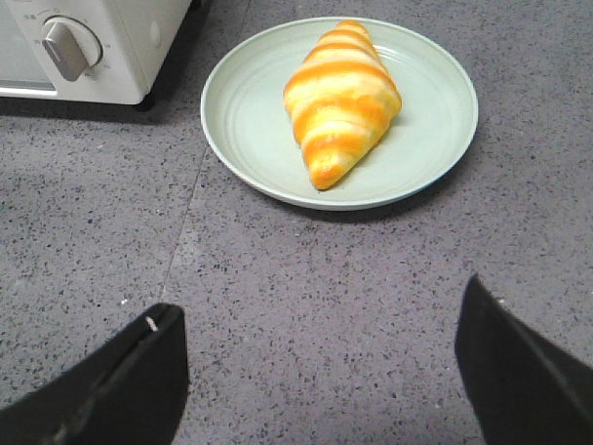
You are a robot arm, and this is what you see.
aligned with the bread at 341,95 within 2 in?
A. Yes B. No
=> A.
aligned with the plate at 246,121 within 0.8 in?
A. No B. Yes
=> A.
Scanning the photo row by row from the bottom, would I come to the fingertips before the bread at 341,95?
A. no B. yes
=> B.
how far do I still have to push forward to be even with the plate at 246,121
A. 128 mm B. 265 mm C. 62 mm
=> B.
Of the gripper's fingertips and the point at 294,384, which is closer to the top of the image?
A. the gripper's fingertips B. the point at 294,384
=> A.
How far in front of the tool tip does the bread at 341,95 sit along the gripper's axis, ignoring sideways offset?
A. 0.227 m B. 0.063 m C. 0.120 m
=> A.
